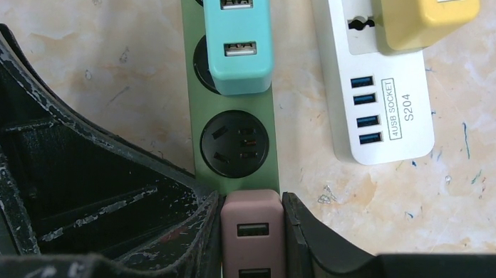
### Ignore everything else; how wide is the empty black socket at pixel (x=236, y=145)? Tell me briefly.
Looks like 3.7 centimeters.

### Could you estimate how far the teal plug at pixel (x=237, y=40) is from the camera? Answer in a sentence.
That's 11.7 centimeters.

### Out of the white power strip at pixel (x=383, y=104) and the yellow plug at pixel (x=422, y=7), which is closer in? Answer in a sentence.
The yellow plug is closest.

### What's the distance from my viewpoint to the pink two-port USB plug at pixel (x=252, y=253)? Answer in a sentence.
I'd say 12.1 centimeters.

